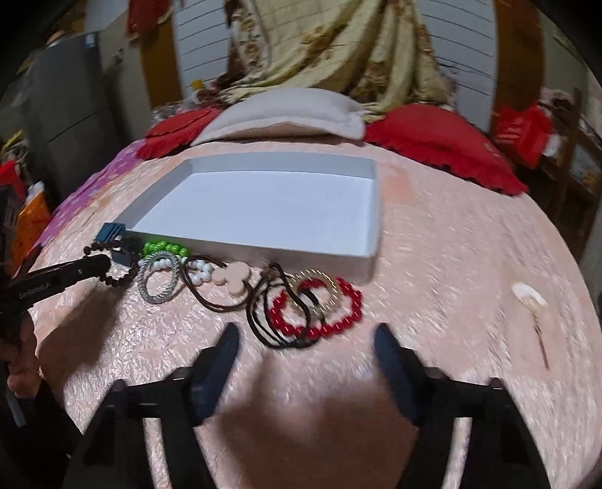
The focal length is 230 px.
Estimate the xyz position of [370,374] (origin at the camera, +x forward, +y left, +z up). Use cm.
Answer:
(13.9, -4.5, -7.1)

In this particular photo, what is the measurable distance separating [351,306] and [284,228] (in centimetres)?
11.5

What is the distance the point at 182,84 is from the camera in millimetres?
949

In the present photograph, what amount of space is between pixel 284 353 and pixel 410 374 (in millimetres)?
98

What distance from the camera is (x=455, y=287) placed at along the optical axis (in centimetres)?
18.0

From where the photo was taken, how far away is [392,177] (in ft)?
1.065

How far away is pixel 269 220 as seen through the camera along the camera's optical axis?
0.257 meters

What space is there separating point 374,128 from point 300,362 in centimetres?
53.3

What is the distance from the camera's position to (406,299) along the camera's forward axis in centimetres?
17.6

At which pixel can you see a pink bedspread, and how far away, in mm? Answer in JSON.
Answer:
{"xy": [451, 263], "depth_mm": 200}

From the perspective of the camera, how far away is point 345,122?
390 mm

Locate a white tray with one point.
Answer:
[368,241]

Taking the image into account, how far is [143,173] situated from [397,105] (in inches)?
38.54

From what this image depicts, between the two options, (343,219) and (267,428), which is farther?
(343,219)

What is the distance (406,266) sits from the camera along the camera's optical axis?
0.200 meters

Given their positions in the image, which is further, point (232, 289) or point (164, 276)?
point (164, 276)

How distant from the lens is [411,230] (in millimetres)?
237

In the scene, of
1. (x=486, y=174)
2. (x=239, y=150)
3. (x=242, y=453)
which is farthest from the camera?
(x=239, y=150)

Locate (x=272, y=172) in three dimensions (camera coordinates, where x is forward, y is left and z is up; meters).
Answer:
(0.346, 0.048, 0.151)
